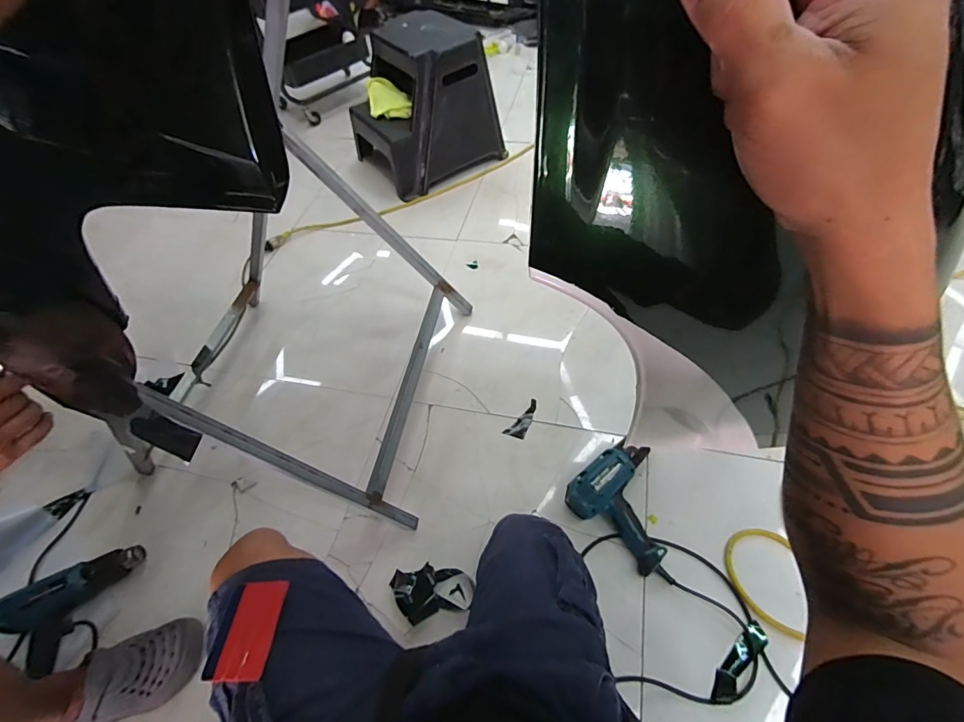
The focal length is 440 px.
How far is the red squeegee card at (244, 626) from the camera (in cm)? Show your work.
Endpoints: (263, 581), (229, 683)
Real span ≈ 12.5 cm
Span in the image = √((263 - 229)² + (683 - 581)²) = 108 px
Depth = focal length × real span / span in the image = 440 × 12.5 / 108 = 50.9 cm
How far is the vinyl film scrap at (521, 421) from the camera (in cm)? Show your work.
Endpoints: (536, 400), (504, 434)
Real span ≈ 10.8 cm
Span in the image = √((536 - 504)² + (434 - 400)²) = 47 px
Depth = focal length × real span / span in the image = 440 × 10.8 / 47 = 101.1 cm
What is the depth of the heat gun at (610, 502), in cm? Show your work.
Endpoints: (643, 447), (643, 576)
Real span ≈ 25.1 cm
Span in the image = 576 - 447 = 129 px
Depth = focal length × real span / span in the image = 440 × 25.1 / 129 = 85.6 cm
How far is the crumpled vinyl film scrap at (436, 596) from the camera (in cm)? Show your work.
Endpoints: (395, 602), (472, 579)
Real span ≈ 14.5 cm
Span in the image = √((472 - 395)² + (602 - 579)²) = 80 px
Depth = focal length × real span / span in the image = 440 × 14.5 / 80 = 79.8 cm
